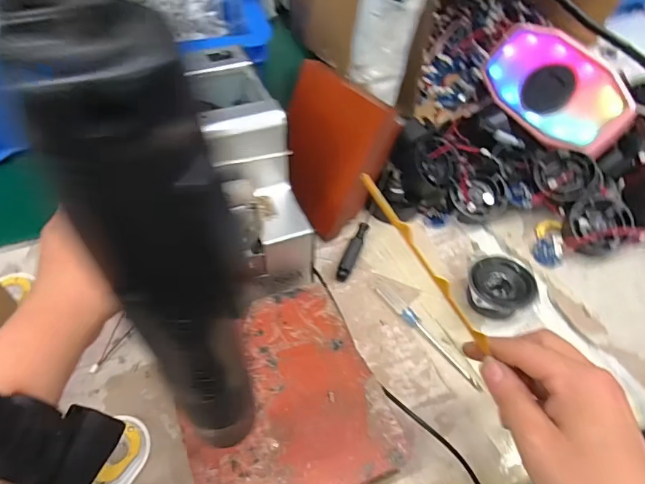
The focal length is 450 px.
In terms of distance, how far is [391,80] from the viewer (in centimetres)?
41.6

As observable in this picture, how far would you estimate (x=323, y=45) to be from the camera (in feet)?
1.901

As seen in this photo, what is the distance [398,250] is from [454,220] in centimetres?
7.4

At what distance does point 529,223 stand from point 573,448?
29.5 centimetres

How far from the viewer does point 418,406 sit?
0.340 m

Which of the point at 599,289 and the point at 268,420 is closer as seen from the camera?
the point at 268,420

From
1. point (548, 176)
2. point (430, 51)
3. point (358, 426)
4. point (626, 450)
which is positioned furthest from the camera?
point (430, 51)

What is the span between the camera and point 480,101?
1.786ft

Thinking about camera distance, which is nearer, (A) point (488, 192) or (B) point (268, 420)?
(B) point (268, 420)

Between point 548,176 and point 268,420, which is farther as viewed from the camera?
point 548,176

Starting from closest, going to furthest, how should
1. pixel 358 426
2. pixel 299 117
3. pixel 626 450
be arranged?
pixel 626 450
pixel 358 426
pixel 299 117

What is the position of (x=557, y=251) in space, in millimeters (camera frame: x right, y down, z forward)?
(220, 9, 434)

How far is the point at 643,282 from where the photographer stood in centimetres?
43.7

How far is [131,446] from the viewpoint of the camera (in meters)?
0.303

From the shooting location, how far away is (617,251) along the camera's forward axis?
456mm

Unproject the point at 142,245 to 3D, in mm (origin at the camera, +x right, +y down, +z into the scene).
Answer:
(-45, 1, 111)

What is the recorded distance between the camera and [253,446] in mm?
277

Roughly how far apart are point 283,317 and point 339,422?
8.6 centimetres

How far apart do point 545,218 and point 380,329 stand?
222mm

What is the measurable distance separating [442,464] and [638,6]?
81.5cm

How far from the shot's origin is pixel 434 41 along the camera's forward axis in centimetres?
58.2

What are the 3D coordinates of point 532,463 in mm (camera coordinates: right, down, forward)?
(104, 110, 227)

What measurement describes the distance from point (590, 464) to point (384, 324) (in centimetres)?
19.1
